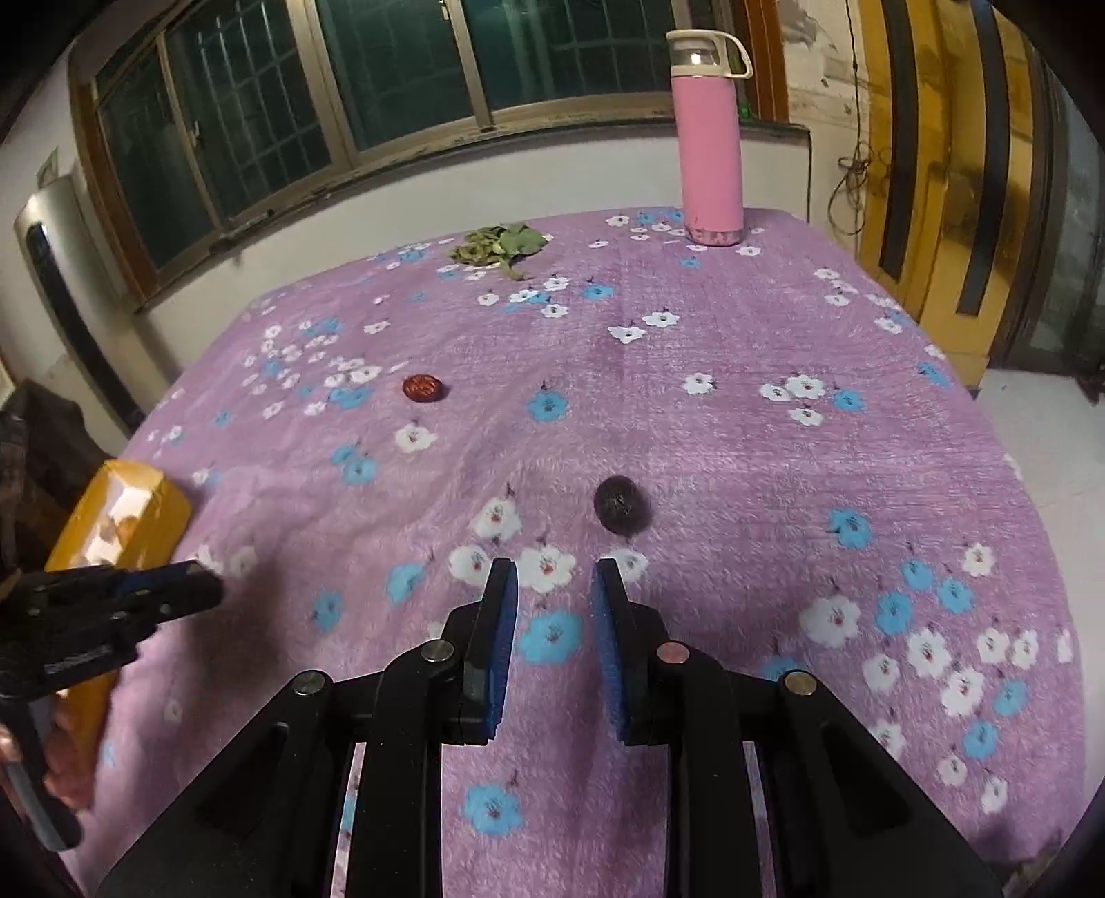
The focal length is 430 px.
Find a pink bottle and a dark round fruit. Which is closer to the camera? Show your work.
Pink bottle: pixel (709, 139), depth ≈ 29.3 cm
Dark round fruit: pixel (619, 505), depth ≈ 17.9 cm
Compare the depths: 17.9 < 29.3
Closer: dark round fruit
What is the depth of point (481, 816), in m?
0.108
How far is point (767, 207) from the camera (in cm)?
93.6
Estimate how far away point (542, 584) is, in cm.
17.0
